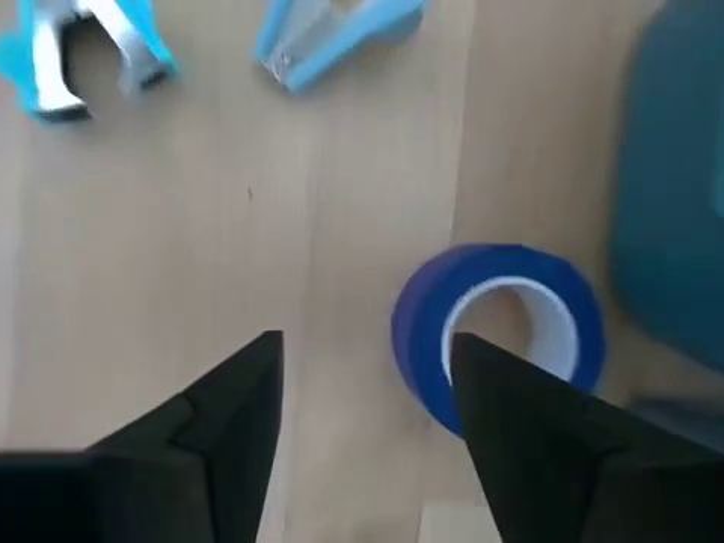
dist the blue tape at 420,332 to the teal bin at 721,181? Looks like 8.2 centimeters.
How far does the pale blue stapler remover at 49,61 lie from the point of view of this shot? Approximately 12.6 centimeters.
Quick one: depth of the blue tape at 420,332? Around 14.1 centimeters.
